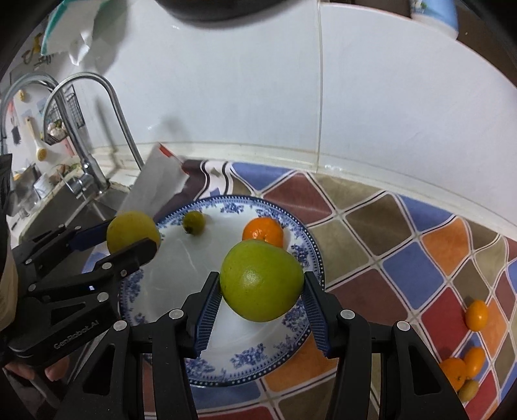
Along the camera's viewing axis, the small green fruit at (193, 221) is 21.9 centimetres out.
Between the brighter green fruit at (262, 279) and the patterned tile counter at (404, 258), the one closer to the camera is the brighter green fruit.
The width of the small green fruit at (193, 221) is 2.8 centimetres.
